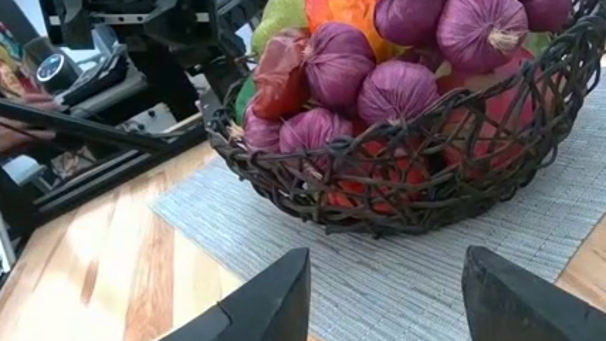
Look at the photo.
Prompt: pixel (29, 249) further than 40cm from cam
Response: Yes.

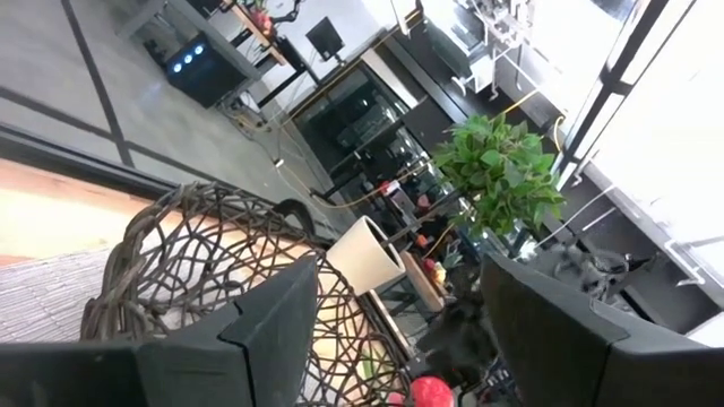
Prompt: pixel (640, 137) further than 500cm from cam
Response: No.

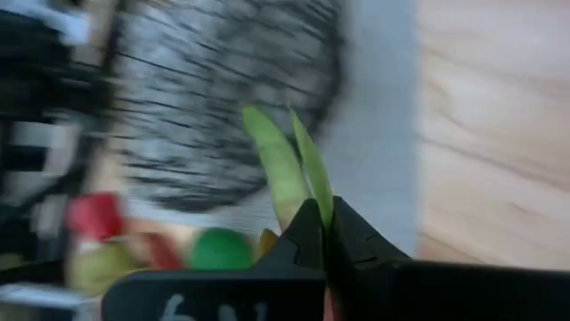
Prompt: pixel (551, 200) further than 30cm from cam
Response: No.

